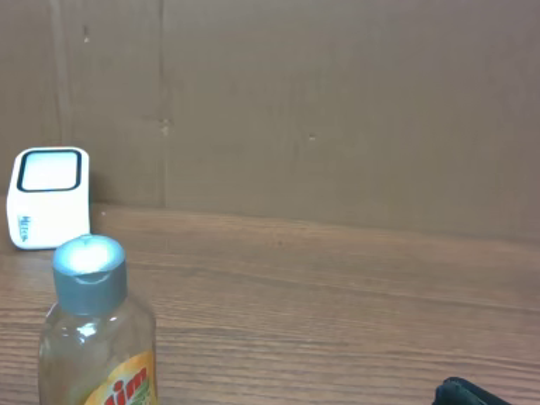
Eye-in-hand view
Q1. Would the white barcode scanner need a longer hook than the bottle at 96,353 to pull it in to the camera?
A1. yes

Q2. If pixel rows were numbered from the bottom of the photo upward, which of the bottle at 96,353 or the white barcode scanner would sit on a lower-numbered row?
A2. the bottle

